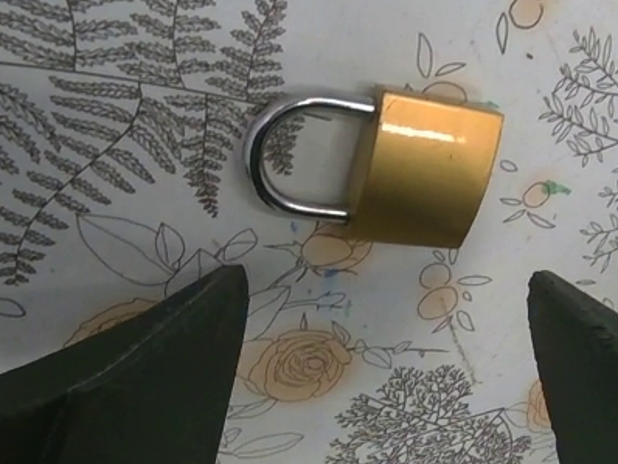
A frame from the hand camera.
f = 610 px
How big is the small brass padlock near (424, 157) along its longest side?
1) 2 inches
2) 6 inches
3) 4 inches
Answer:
1) 2 inches
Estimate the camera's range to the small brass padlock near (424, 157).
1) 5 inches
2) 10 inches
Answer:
1) 5 inches
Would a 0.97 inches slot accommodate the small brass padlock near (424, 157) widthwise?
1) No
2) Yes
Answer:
1) No
